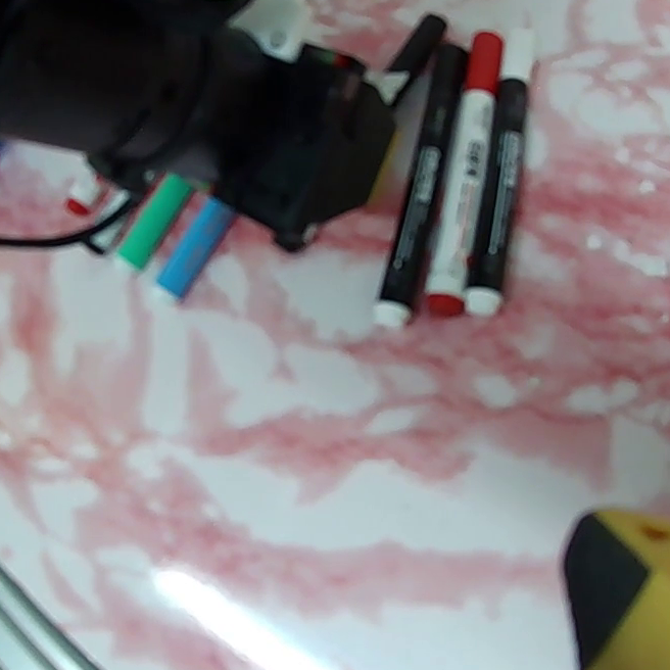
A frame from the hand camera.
> Which sideways direction, as seen in the image, moves the gripper toward the red cap at [485, 52]?
Right.
> are my fingertips right of the black plastic marker pen at [403, 273]?
No.
> Given a maximum fingertip travel of 400 mm, is the blue pen at [181, 266] out of reach of the gripper?
No.
> For the white cap at [481, 302] to end up at the blue pen at [181, 266], does it shift right or left?
Left.
> If the gripper has to get away from the red cap at [485, 52], which way should it move vertically in the image, down or up?
Down.
> in the picture, is the red cap at [485, 52] down or up relative to the black plastic marker pen at [403, 273]?
Up.
